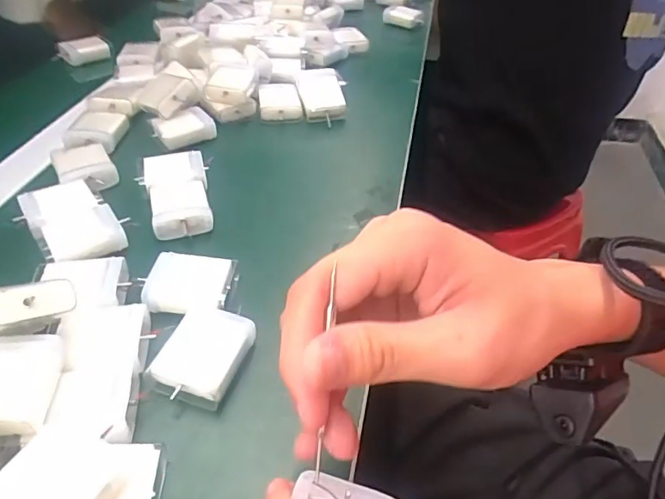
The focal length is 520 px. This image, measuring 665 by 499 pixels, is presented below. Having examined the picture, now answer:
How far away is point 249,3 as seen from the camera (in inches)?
28.44

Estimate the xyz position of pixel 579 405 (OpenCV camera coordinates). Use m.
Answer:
(0.123, 0.078, 0.258)

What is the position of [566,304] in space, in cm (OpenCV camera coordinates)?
(9.7, 2.3, 21.5)

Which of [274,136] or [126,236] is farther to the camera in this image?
[274,136]

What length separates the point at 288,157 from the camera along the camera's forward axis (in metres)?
0.478

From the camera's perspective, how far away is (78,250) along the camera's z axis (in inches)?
13.60

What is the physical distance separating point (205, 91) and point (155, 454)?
0.361m

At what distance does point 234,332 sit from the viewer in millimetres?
294

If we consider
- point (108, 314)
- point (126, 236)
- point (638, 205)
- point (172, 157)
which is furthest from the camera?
point (638, 205)

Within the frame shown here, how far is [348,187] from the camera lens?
0.433 meters

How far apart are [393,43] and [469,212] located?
28.5cm

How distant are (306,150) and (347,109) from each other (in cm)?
7.0

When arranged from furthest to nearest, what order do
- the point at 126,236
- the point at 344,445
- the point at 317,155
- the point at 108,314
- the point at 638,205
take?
the point at 638,205
the point at 317,155
the point at 126,236
the point at 108,314
the point at 344,445

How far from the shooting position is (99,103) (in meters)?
0.488

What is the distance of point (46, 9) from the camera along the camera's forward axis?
1480 mm

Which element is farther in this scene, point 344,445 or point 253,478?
point 253,478

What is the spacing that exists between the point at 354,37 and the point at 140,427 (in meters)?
0.558

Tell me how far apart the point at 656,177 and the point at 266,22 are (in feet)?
5.612

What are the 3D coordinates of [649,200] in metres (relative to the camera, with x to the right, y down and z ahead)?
(1.064, -0.166, 1.720)

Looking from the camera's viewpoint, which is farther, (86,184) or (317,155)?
(317,155)

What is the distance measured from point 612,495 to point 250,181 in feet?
1.233

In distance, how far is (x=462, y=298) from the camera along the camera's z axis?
19.5cm

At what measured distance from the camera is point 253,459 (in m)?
0.256
